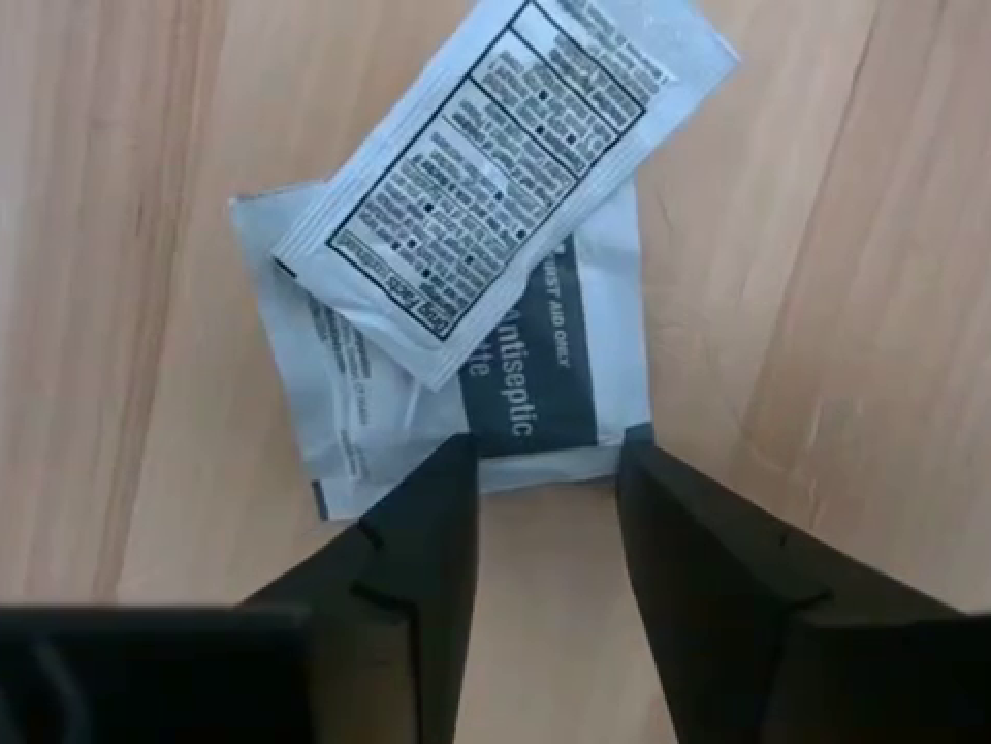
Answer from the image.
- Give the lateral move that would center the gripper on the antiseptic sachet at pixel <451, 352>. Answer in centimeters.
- Something like 1.7 cm left.
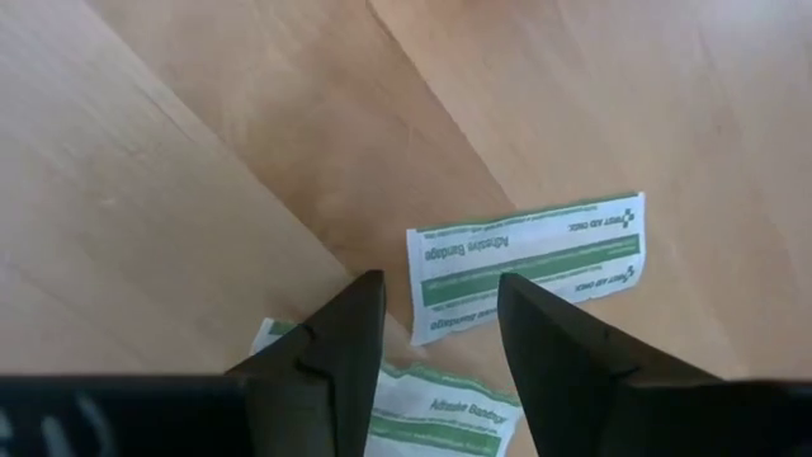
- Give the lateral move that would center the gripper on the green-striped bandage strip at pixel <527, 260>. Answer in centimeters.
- Something like 2.4 cm right.
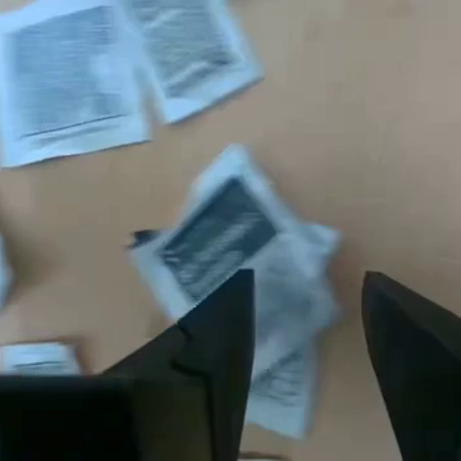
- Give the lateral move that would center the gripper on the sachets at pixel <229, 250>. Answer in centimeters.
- Something like 2.2 cm left.
